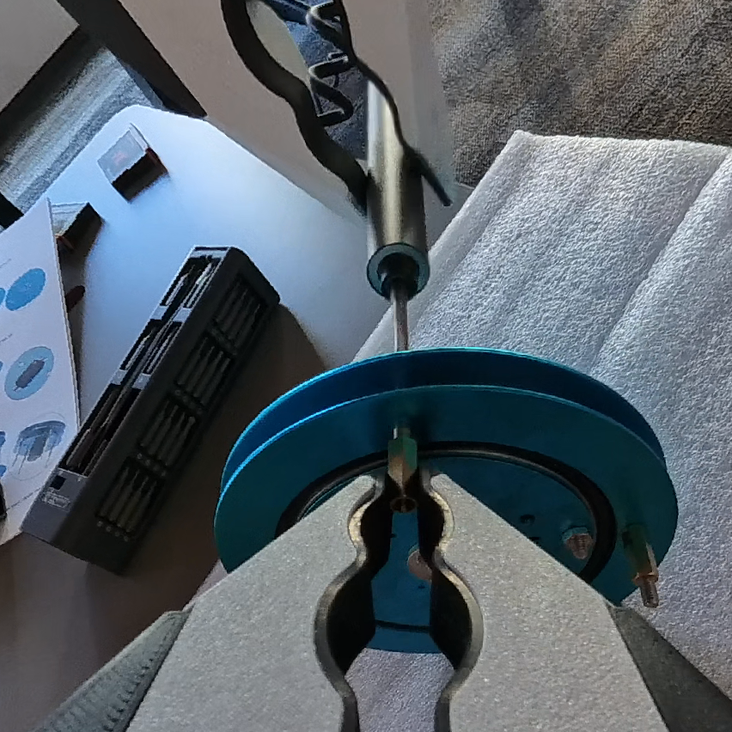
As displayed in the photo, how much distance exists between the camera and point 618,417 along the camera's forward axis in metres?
0.149

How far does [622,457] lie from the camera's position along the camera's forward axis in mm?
148

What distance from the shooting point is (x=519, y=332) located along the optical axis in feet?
0.976

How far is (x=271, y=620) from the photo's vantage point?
0.089 metres

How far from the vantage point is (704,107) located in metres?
1.377

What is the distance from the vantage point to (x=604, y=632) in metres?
0.083

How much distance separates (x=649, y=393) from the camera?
0.812 ft

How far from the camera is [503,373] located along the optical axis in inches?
5.70

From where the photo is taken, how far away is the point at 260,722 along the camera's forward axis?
72mm
